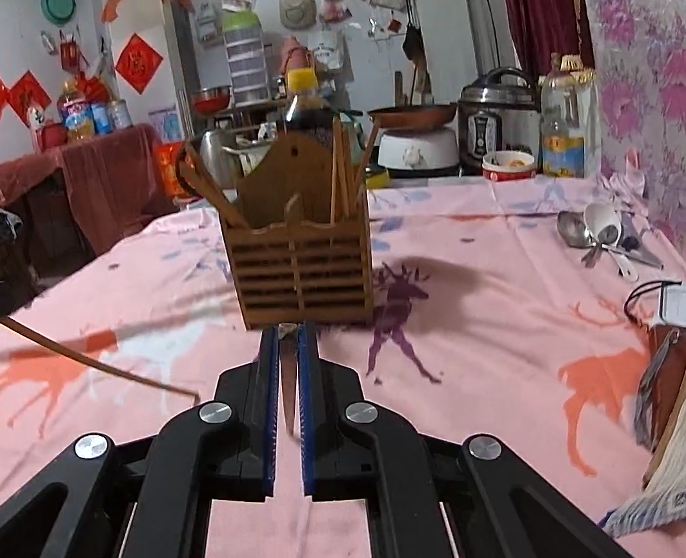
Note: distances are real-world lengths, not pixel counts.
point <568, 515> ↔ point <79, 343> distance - 0.506 meters
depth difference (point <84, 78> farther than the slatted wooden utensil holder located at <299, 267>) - 1.973 meters
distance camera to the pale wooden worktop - No pale wooden worktop visible
